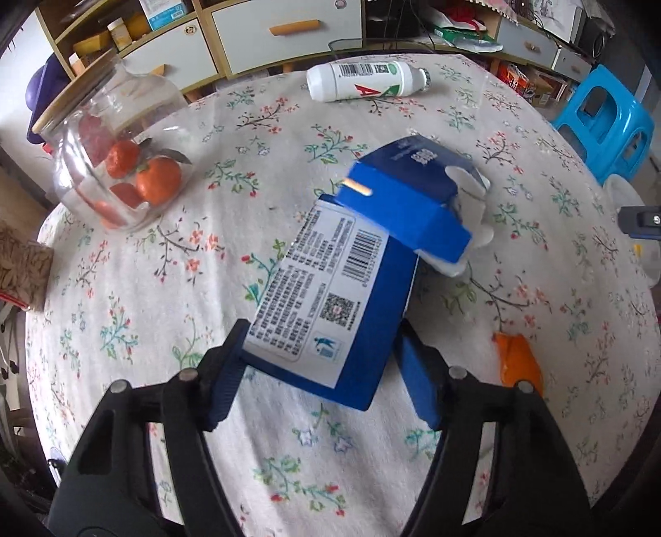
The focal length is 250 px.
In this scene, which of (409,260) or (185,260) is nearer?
(409,260)

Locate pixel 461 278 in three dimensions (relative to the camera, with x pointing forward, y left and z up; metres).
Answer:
(0.133, -0.082, -0.011)

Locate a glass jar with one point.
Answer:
(111, 149)

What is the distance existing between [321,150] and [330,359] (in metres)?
0.15

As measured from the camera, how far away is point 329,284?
0.340ft

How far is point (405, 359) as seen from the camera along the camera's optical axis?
0.10 m

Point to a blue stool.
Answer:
[607, 123]

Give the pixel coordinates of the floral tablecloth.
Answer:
(165,256)

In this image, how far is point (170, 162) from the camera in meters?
0.16

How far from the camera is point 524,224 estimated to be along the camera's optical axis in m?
0.14

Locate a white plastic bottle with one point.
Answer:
(364,81)

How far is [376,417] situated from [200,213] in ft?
0.54

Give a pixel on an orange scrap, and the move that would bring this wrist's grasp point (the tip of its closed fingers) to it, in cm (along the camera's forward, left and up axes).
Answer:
[518,362], offset (-3.6, -10.2, -1.8)

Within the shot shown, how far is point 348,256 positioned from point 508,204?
14.0 centimetres

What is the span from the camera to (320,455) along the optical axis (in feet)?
0.33

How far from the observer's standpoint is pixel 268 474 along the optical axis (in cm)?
9.5

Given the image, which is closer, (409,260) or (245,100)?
(409,260)

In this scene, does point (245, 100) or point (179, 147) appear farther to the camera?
point (245, 100)

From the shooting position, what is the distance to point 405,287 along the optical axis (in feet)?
0.34

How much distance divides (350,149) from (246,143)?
0.08 meters

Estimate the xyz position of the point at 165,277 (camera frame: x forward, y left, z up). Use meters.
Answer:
(0.145, 0.103, -0.012)

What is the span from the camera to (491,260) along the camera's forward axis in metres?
0.13
